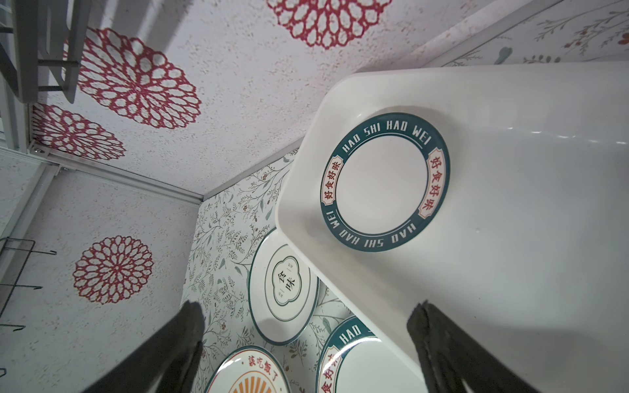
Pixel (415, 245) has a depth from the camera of 264 mm.
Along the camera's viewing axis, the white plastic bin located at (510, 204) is 217 mm out.
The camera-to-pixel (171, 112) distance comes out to 462 mm.
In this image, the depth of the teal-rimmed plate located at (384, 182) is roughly 314 mm.
